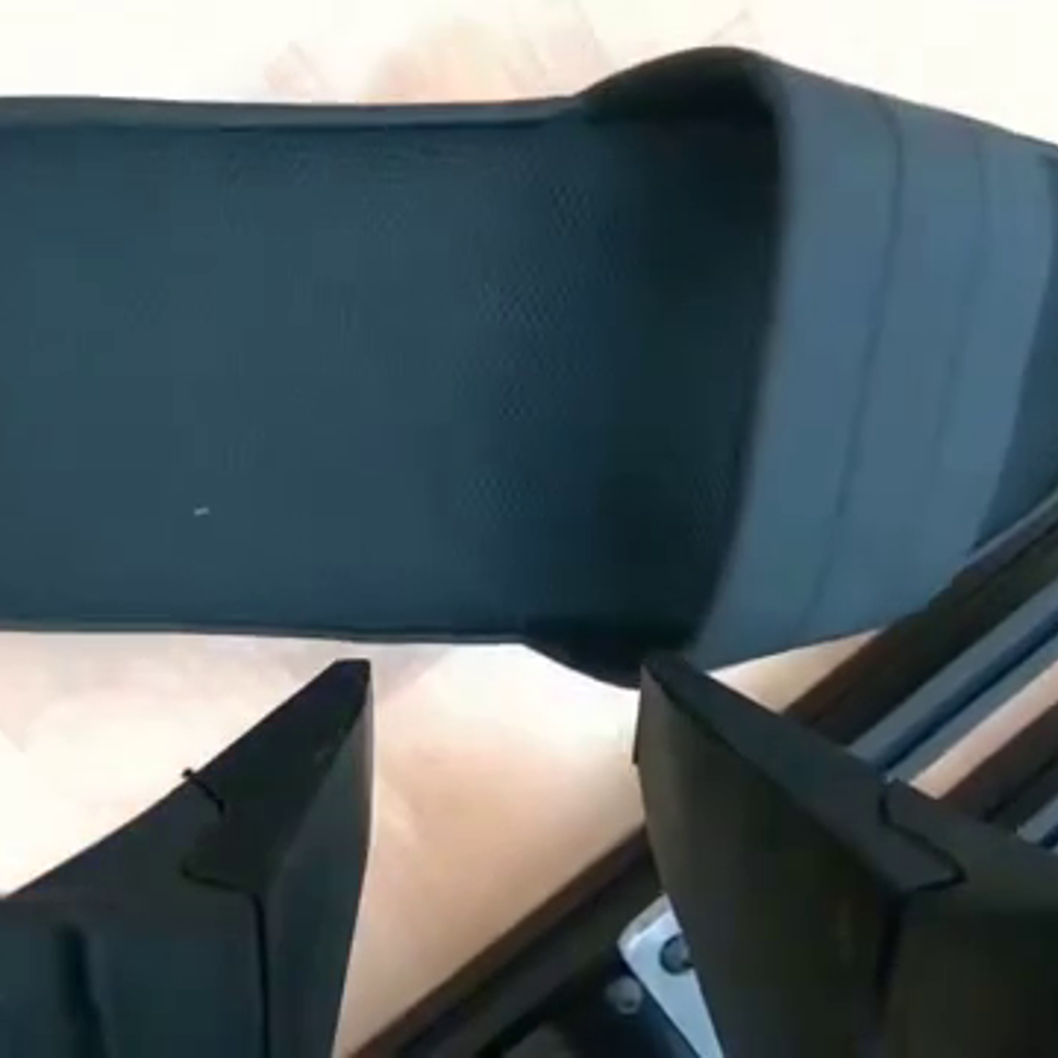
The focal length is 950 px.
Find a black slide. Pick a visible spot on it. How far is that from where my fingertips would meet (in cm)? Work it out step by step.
Where the fingertips would meet: at (501, 696), depth ≈ 10.9 cm
Black slide: at (598, 377), depth ≈ 18.0 cm
Ahead = object depth - fingertip depth = 18.0 - 10.9 = 7.1 cm
Right of the fingertips ≈ 2.5 cm
Down from the fingertips ≈ -4.8 cm
Total distance = sqrt(ahead^2 + right^2 + down^2) = sqrt(7.1^2 + 2.5^2 + (-4.8)^2) = 8.9 cm
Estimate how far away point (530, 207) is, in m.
0.17
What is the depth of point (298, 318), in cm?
17.0
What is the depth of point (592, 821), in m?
0.23
